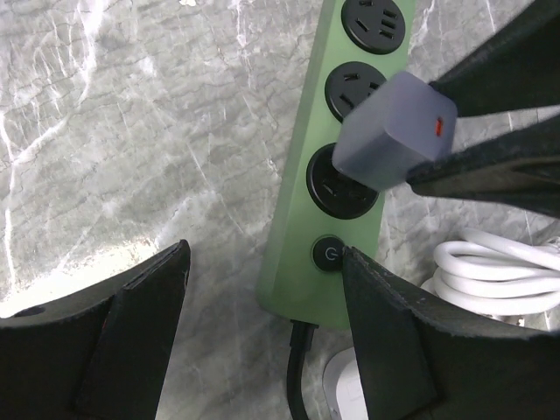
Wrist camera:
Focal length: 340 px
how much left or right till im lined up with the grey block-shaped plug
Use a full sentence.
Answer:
Compared with the fingertips, the grey block-shaped plug sits off to the side by 4.5 cm to the right.
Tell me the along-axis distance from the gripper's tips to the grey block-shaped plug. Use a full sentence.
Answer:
The approach depth from the fingertips to the grey block-shaped plug is about 0.9 cm.
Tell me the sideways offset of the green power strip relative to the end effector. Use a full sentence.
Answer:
The sideways correction needed to align the end effector with the green power strip is 1.3 cm to the right.
